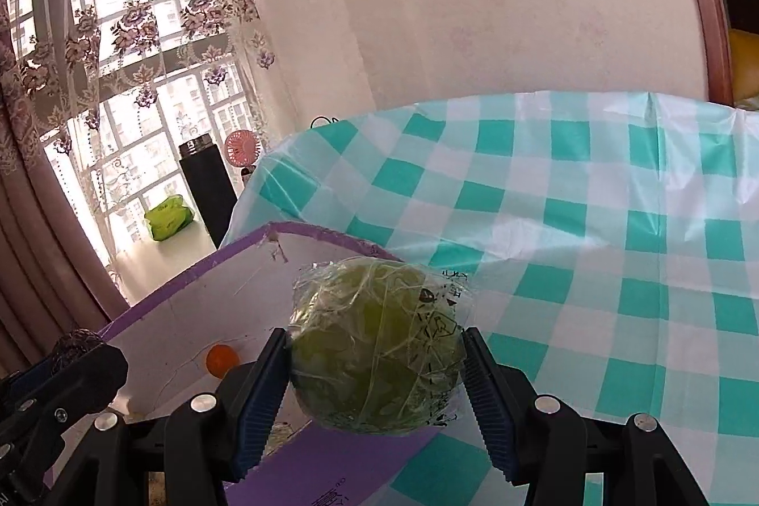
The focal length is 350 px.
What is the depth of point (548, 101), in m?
0.423
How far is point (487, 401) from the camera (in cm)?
8.7
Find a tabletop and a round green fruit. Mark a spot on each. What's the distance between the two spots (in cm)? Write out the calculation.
Tabletop: pixel (658, 270), depth ≈ 29.9 cm
Round green fruit: pixel (377, 344), depth ≈ 9.2 cm
Gap across the image ≈ 31.7 cm
Depth gap = 29.9 - 9.2 = 20.7 cm
Total distance = sqrt(gap across the image^2 + depth gap^2) = sqrt(31.7^2 + 20.7^2) = 37.9 cm
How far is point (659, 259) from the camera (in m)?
0.310
